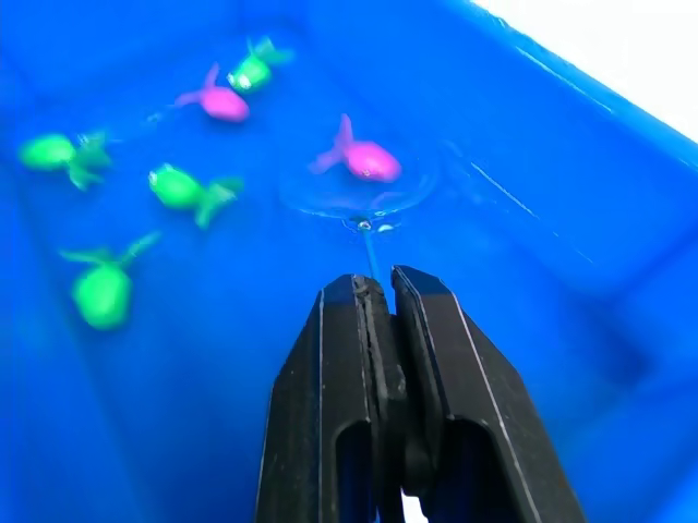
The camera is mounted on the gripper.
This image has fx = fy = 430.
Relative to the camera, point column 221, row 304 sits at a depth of 15.8 cm.
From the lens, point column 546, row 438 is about 5.5 cm away.
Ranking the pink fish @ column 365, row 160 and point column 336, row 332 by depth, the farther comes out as the pink fish @ column 365, row 160.
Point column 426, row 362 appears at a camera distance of 6.3 cm.
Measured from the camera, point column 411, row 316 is 7.1 cm away.
